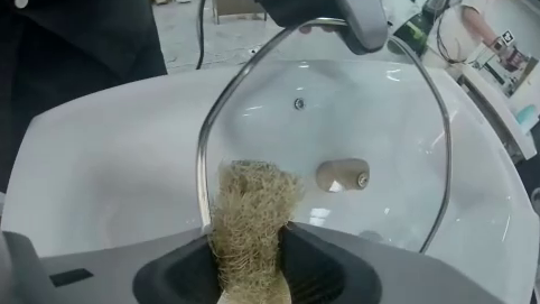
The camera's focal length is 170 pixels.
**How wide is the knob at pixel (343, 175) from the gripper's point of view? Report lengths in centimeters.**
roughly 3.5 cm

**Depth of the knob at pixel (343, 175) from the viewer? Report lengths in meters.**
Approximately 0.166 m.

